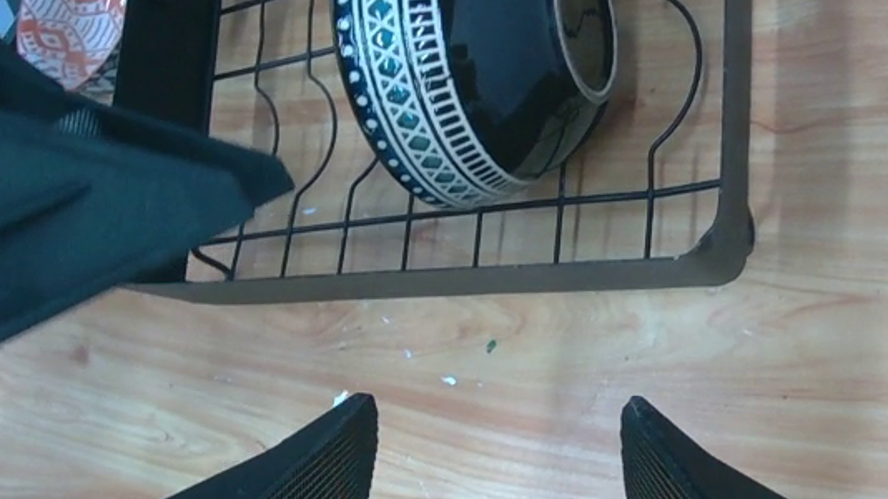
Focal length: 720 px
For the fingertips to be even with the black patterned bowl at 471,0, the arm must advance 122 millimetres.
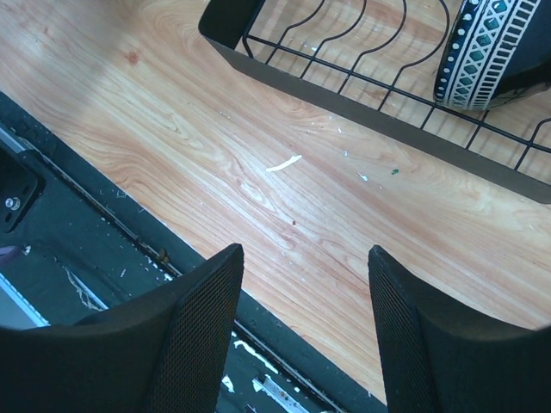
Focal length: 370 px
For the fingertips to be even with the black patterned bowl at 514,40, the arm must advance 104 millimetres.
